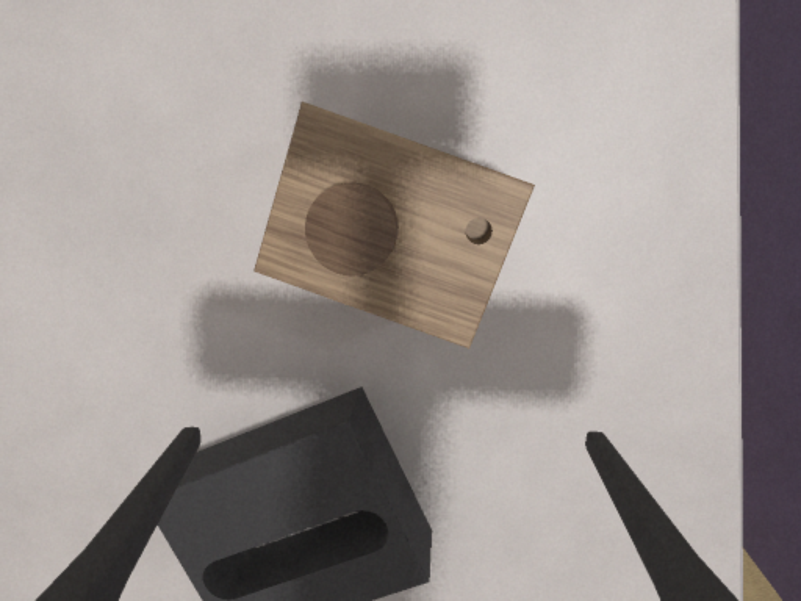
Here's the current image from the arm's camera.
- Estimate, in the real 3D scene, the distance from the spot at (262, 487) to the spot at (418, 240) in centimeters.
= 12.7
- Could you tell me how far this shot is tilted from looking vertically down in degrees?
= 15
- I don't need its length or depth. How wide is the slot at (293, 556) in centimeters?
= 1.9
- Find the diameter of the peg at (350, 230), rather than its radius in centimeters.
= 2.5
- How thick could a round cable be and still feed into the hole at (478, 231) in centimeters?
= 0.7
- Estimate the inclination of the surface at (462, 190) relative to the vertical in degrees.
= 90
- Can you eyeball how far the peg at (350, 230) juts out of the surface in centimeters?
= 0.7
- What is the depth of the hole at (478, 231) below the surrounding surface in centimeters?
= 1.0
